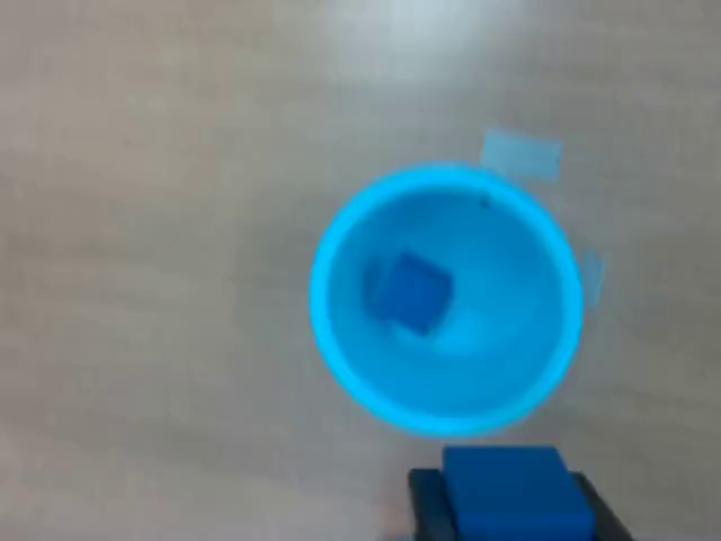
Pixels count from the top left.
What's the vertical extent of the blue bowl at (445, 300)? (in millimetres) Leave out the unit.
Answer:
75
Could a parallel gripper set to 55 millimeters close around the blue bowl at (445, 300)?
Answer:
no
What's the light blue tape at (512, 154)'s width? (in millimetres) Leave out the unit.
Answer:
18
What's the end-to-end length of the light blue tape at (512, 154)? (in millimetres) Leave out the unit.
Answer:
34
